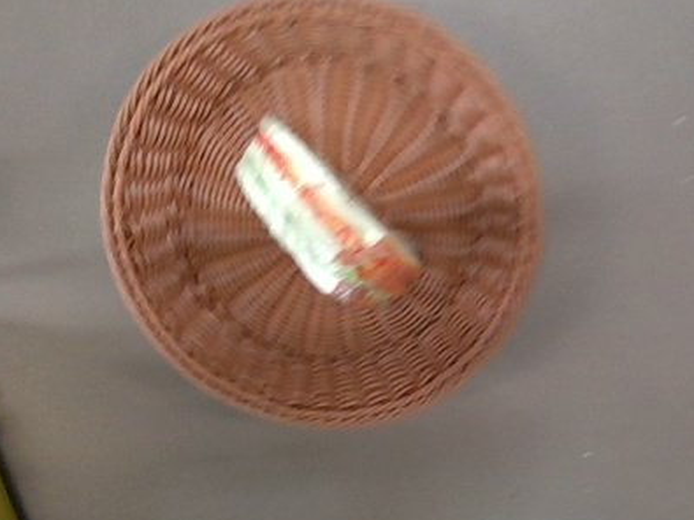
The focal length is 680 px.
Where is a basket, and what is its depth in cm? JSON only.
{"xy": [366, 79], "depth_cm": 46.2}
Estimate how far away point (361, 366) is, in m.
0.52
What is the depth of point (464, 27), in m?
0.46
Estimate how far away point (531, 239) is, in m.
0.46
